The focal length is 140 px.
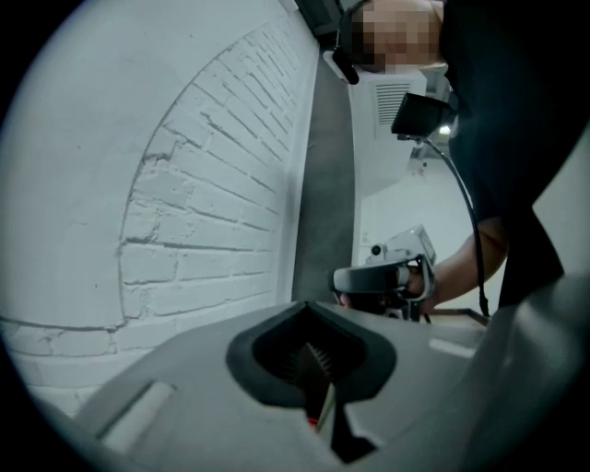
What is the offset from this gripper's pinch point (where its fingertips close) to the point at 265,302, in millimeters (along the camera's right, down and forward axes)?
(-114, 170, 313)

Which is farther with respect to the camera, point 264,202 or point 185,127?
point 264,202

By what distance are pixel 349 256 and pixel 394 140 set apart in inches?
90.43

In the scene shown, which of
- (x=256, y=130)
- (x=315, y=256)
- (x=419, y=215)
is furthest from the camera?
(x=419, y=215)

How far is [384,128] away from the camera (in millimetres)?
1429

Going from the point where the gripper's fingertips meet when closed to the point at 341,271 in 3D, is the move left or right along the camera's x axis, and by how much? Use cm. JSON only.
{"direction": "right", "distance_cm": 3.3}

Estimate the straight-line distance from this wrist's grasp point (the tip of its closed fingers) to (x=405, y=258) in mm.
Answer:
138

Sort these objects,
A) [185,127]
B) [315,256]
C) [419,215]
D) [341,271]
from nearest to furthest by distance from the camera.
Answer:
[341,271] → [185,127] → [315,256] → [419,215]

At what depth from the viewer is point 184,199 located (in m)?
0.205

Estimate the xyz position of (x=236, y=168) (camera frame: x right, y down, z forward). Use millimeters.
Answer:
(-146, -159, 298)

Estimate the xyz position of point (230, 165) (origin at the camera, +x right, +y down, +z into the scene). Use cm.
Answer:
(-15.3, -16.0, 28.3)

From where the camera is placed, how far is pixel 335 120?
50.1 cm

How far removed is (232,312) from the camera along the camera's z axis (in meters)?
0.313

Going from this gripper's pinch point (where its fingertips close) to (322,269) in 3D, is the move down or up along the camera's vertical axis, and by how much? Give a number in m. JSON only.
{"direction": "down", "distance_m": 0.063}

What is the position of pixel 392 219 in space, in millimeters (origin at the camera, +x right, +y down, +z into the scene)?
(2084, -329, 2710)

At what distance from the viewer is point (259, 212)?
380 millimetres

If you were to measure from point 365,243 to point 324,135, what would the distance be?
9.353ft

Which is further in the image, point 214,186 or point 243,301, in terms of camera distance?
point 243,301

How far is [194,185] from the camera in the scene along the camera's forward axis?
21.6 centimetres

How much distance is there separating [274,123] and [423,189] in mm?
3635

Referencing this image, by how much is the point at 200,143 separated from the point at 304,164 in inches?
16.07

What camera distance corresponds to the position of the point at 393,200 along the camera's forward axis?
275.5 centimetres

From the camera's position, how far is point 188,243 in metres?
0.218

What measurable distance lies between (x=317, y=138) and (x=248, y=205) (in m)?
0.440

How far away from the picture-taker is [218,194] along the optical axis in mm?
267

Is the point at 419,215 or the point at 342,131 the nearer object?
the point at 342,131

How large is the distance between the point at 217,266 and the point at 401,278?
327 mm
